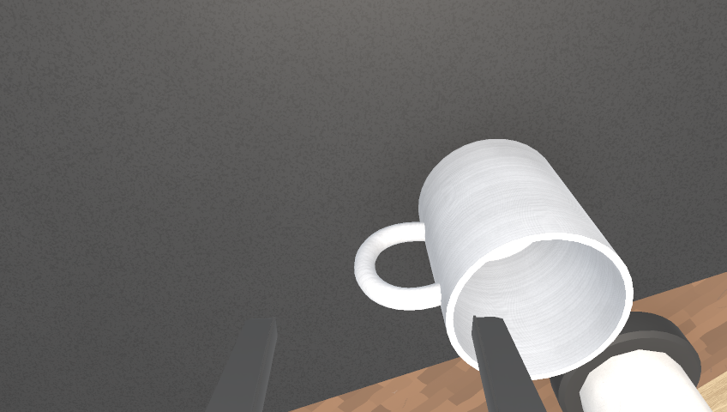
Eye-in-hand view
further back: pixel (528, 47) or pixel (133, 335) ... pixel (133, 335)
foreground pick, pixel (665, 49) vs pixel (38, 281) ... pixel (665, 49)
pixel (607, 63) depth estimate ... 28.3 centimetres
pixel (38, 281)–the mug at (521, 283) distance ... 27.2 centimetres
